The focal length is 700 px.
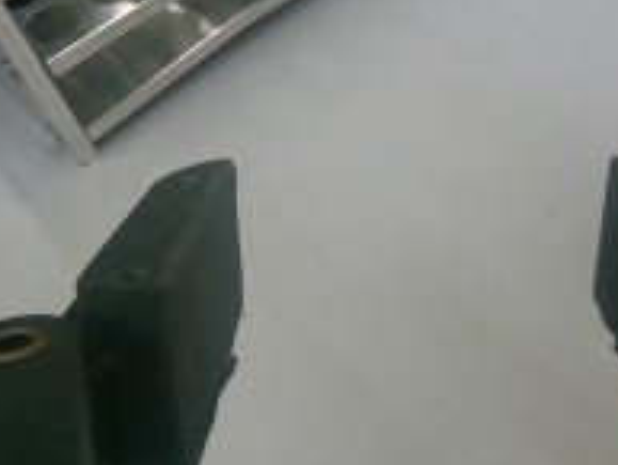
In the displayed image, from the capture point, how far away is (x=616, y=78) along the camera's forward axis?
0.767 ft

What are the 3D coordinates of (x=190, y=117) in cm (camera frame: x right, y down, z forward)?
(-4.2, -4.1, 25.3)

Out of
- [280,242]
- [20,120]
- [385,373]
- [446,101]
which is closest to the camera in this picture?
[385,373]

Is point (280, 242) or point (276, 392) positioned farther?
point (280, 242)

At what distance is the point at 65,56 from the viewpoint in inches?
8.55

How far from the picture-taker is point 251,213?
0.225 meters

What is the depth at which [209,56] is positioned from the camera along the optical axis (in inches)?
10.63

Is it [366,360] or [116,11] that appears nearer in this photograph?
[366,360]

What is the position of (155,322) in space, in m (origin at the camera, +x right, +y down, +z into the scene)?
(-0.016, 0.009, 0.074)

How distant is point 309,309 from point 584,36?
0.476 ft

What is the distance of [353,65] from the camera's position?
256 millimetres

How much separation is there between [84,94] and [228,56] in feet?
0.191

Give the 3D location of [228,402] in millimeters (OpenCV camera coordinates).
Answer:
(-21, 46, 191)

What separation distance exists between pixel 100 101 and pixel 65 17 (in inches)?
1.15

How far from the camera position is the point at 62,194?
0.241 meters

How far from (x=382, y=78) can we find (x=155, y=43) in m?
0.081

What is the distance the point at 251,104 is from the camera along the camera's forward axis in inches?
9.94

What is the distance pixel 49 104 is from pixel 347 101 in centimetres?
9.7

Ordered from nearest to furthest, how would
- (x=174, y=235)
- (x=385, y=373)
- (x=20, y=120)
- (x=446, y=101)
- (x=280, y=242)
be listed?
(x=174, y=235) < (x=385, y=373) < (x=280, y=242) < (x=446, y=101) < (x=20, y=120)

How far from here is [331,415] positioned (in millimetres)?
184

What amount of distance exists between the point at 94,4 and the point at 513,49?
0.145 m

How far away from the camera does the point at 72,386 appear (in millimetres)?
66
